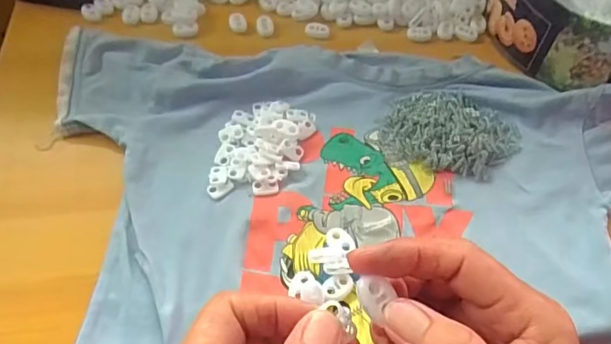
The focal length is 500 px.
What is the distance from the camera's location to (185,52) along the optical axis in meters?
0.425

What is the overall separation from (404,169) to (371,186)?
0.101 feet

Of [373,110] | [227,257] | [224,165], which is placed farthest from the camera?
[373,110]

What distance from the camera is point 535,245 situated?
347mm

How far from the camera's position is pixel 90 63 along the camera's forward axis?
416 mm

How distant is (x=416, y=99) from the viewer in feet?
1.325

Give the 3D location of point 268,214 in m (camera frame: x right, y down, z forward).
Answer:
(-0.026, 0.029, 0.344)

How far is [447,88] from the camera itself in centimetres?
41.7

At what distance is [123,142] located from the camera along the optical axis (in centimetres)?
36.6

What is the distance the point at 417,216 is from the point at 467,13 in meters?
0.231

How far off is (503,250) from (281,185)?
0.527ft

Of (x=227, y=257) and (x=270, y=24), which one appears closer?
(x=227, y=257)

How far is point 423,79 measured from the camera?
0.419m

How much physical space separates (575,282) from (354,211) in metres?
0.152

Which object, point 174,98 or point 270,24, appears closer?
point 174,98

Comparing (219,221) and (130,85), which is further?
(130,85)

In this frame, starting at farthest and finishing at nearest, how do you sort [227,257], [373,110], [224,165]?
[373,110]
[224,165]
[227,257]

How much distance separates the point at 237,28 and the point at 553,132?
0.931ft

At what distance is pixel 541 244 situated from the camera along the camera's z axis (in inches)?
13.67

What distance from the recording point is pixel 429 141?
1.243 ft

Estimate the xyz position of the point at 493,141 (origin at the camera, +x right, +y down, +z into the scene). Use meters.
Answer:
(0.145, -0.023, 0.384)

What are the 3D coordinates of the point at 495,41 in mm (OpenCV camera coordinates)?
(175, -120, 461)
